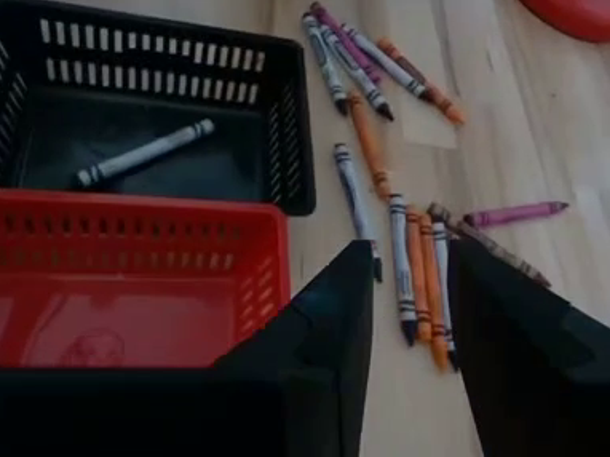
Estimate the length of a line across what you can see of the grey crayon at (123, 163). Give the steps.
Actual size ≈ 8.3 cm
Endpoints: (69, 187), (216, 125)
Apparent size = sqrt((216 - 69)^2 + (187 - 125)^2) = 160 px
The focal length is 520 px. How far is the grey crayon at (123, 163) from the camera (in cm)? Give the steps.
Distance from the camera = focal length * actual size / apparent size = 520 * 8.3 / 160 = 27.0 cm
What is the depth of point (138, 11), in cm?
33.9
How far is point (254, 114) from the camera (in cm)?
32.3
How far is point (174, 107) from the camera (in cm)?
30.7
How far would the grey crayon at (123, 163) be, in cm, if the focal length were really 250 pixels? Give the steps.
Distance from the camera = focal length * actual size / apparent size = 250 * 8.3 / 160 = 13.0 cm
